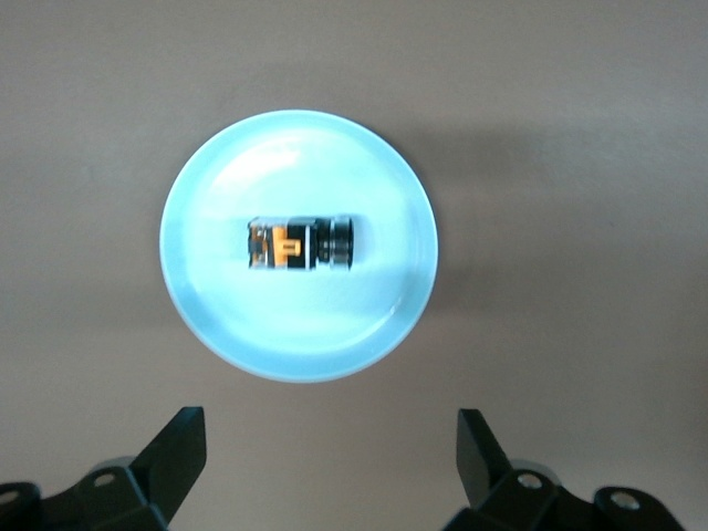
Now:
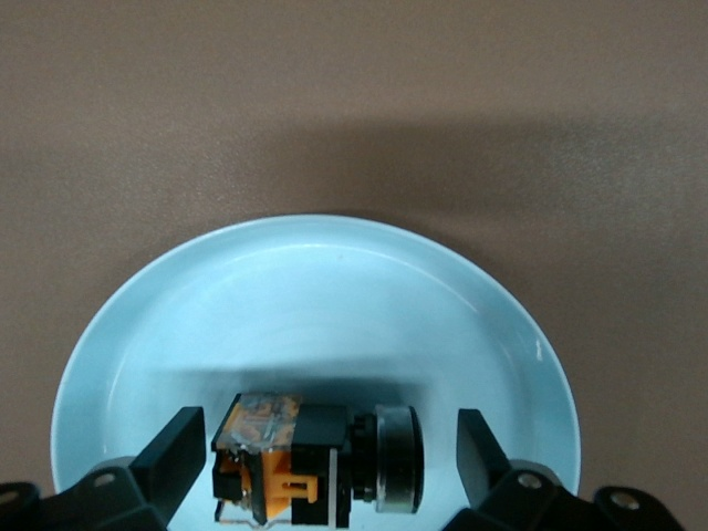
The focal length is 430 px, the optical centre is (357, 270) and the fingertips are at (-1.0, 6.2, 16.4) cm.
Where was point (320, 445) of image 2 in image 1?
[301, 225]
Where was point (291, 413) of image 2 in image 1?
[287, 217]
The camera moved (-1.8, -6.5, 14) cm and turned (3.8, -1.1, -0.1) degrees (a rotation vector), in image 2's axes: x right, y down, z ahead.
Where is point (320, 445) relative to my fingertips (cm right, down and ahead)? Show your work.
In image 1: (301, 225)
Lens distortion: small
Without the rotation = (301, 225) rotated by (-3.8, 1.1, 0.1) degrees = (310, 254)
Disparity in y = 254 - 445 = -191 px
Pixels from centre = 254 - 270 = -16 px
Depth = (focal length · move down - pixels from centre · move ahead) / disparity = (430 · (-6.5) - (-16) · 14) / (-191) = (-2795 - (-224)) / (-191) = -2571 / (-191) = 13.5 cm
Right of the camera = (x - centre x) · depth / focal length = (320 - 357) · 13.5 / 430 = -1.2 cm
Down from the camera = (y - centre y) · depth / focal length = (445 - 270) · 13.5 / 430 = 5.5 cm
From the fingertips = (right, down, depth) - fingertips = (-1.2, 5.5, 13.5) - (-1.0, 6.2, 16.4) = (-0.2, -0.7, -2.9) cm
Is that point where the fingertips would close? maybe
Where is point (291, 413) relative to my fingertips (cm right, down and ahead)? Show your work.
In image 1: (287, 217)
Lens distortion: small
Without the rotation = (287, 217) rotated by (-3.8, 1.1, 0.1) degrees = (296, 246)
Disparity in y = 246 - 413 = -167 px
Pixels from centre = 246 - 270 = -24 px
Depth = (focal length · move down - pixels from centre · move ahead) / disparity = (430 · (-6.5) - (-24) · 14) / (-167) = (-2795 - (-336)) / (-167) = -2459 / (-167) = 14.7 cm
Right of the camera = (x - centre x) · depth / focal length = (291 - 357) · 14.7 / 430 = -2.3 cm
Down from the camera = (y - centre y) · depth / focal length = (413 - 270) · 14.7 / 430 = 4.9 cm
From the fingertips = (right, down, depth) - fingertips = (-2.3, 4.9, 14.7) - (-1.0, 6.2, 16.4) = (-1.3, -1.3, -1.7) cm
Is that point where the fingertips would close? maybe
